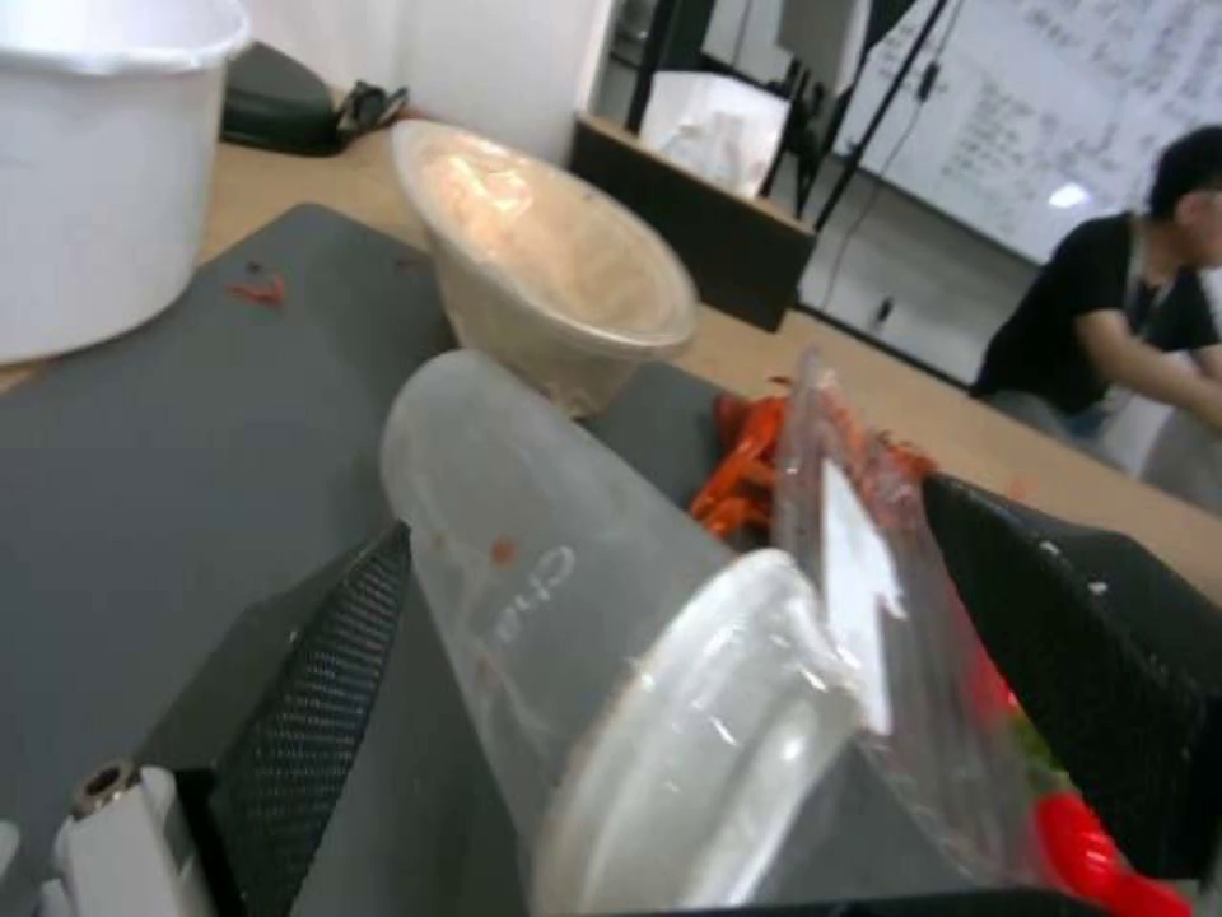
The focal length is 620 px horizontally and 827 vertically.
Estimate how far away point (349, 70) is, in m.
0.618
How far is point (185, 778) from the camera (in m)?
0.069
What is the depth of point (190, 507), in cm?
22.2
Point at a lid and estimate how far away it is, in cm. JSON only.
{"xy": [570, 256], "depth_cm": 40.4}
